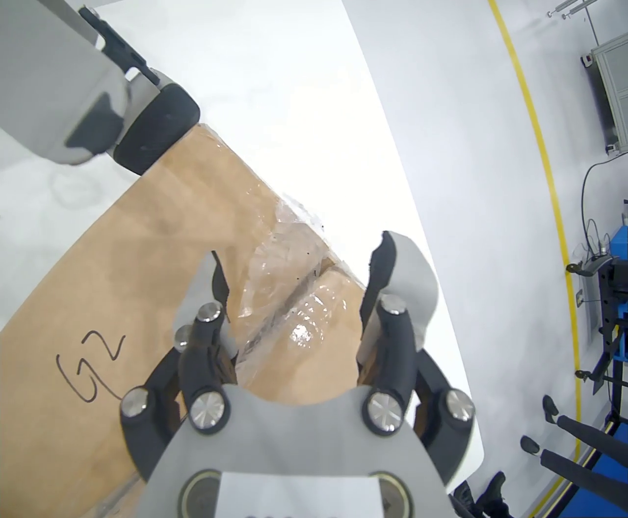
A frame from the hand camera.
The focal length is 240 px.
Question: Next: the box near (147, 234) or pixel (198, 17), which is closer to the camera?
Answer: box near (147, 234)

